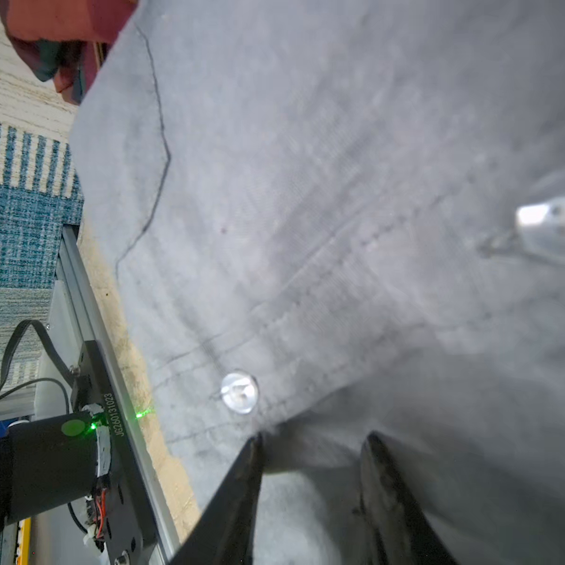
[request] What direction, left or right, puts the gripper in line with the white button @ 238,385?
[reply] left
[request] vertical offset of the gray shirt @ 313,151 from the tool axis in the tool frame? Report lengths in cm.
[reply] up: 7.9
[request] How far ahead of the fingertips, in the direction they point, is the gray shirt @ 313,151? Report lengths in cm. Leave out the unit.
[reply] 1.8
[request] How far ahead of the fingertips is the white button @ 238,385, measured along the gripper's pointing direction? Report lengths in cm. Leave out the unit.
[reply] 2.1
